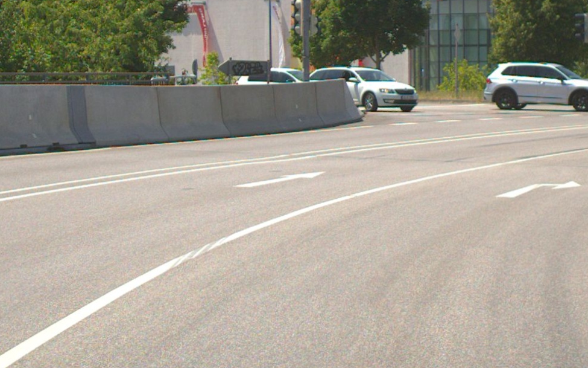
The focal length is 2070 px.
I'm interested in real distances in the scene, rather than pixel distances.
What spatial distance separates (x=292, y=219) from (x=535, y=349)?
10170 mm

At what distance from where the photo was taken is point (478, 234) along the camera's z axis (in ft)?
68.3

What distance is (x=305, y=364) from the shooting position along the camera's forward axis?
37.8 feet

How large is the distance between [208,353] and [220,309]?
2160 millimetres

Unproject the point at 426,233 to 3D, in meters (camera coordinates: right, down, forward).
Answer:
(1.34, 0.49, 20.94)

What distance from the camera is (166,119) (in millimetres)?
42740

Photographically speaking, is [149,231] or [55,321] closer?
[55,321]

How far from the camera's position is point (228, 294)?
1501 cm

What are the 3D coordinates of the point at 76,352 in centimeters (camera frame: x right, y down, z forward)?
(-123, 95, 1176)

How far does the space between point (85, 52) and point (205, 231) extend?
31919 millimetres

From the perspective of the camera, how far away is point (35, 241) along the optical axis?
18750 mm

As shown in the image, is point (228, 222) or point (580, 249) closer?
point (580, 249)

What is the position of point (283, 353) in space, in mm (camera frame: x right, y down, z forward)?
(-65, 971, 11994)

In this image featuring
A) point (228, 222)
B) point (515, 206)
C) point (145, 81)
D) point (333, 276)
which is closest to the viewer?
point (333, 276)

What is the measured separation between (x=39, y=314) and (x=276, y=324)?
1.54 m

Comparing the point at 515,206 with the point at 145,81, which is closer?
the point at 515,206

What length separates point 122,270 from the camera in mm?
16563

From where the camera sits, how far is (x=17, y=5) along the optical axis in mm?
47362

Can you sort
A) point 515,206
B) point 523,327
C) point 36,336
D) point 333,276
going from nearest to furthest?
point 36,336 < point 523,327 < point 333,276 < point 515,206

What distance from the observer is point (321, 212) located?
23512 millimetres

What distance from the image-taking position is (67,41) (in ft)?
173

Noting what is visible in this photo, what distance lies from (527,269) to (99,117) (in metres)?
23.1

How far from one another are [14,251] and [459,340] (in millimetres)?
6308
